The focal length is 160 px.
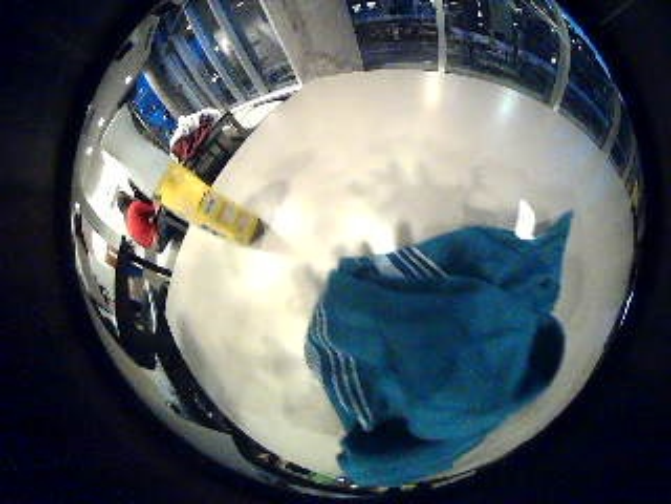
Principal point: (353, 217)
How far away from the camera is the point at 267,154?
29.6 cm

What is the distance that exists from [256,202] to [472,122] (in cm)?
39.9

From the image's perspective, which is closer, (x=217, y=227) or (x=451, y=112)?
(x=217, y=227)

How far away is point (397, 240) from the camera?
6.27 inches

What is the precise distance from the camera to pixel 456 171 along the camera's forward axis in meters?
0.179

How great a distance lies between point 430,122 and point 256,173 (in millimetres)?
336

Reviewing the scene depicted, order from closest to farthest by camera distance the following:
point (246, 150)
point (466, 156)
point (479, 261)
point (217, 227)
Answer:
point (479, 261), point (217, 227), point (466, 156), point (246, 150)

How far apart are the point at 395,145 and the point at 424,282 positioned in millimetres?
187

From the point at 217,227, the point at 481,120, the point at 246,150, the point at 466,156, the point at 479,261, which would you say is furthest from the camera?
the point at 246,150

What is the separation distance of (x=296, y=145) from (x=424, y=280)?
11.80 inches

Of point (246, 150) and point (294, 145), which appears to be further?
point (246, 150)

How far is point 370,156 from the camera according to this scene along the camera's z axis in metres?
0.222

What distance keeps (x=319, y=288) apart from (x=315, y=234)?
0.209 ft

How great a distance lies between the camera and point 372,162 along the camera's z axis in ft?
0.706

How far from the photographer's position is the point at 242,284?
0.174 metres

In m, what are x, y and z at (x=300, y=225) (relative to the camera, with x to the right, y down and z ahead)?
(-0.072, 0.018, 0.195)

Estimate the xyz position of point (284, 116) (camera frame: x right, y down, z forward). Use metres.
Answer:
(-0.196, -0.256, 0.361)

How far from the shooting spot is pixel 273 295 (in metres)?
0.159

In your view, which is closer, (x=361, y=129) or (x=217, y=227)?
(x=217, y=227)

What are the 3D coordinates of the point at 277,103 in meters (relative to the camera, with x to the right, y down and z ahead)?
(-0.801, -1.088, 1.288)

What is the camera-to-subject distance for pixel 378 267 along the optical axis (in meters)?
0.145

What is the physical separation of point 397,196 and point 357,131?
15.0 centimetres

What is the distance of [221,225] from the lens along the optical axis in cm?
15.2
